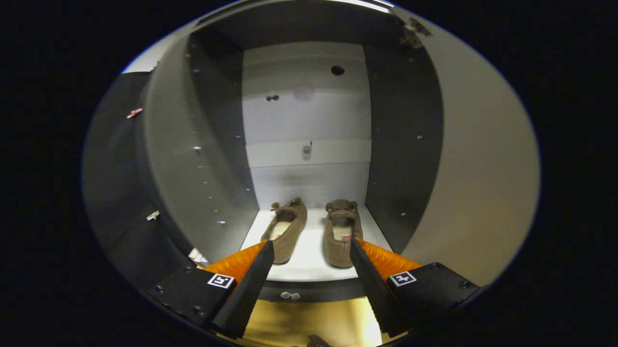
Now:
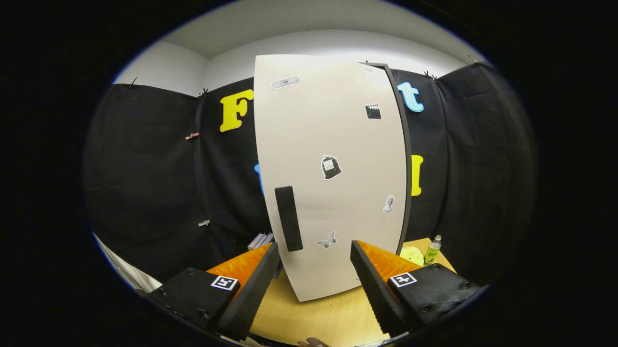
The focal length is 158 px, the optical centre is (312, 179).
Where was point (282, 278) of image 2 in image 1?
hidden
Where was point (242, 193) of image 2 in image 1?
hidden
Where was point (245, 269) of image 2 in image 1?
on the gripper
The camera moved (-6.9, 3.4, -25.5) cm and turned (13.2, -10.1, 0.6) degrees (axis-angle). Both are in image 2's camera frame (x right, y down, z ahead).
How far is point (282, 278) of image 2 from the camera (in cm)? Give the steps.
Match in image 1: hidden, so can't triangulate
Depth by eye ≈ 58.8 cm
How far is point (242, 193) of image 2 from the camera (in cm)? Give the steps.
Match in image 1: hidden, so can't triangulate
Depth by eye ≈ 87.9 cm
